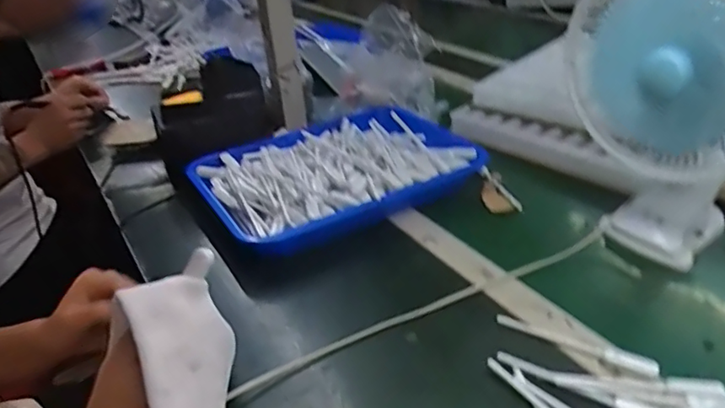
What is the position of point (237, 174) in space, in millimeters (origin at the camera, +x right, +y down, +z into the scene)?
(-171, -39, 771)

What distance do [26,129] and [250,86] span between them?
0.471 meters

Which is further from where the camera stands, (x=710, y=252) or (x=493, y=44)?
(x=493, y=44)

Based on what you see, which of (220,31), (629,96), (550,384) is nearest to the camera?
(550,384)

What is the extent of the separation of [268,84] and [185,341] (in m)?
0.699

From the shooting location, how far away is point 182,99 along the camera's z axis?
0.878 meters

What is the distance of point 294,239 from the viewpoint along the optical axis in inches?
25.51

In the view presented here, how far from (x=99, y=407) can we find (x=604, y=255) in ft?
1.695

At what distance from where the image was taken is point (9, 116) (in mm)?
1043

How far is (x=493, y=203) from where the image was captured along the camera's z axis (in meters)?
0.736

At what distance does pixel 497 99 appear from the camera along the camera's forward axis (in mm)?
934

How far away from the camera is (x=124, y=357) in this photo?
406 millimetres

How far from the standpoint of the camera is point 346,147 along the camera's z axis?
81.6cm

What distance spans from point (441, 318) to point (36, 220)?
3.017ft

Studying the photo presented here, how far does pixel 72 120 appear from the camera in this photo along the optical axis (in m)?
1.071

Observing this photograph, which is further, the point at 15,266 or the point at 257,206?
the point at 15,266

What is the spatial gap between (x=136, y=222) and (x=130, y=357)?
39.0cm

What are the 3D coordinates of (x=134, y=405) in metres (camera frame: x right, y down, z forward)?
(-0.168, 0.149, 0.407)

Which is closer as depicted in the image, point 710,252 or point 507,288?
point 507,288

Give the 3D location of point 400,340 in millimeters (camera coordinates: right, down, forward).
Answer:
(36, 133, 540)

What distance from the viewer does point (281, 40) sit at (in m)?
0.900

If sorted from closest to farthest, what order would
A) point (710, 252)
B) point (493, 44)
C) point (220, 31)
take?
point (710, 252)
point (220, 31)
point (493, 44)

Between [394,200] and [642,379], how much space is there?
329 mm
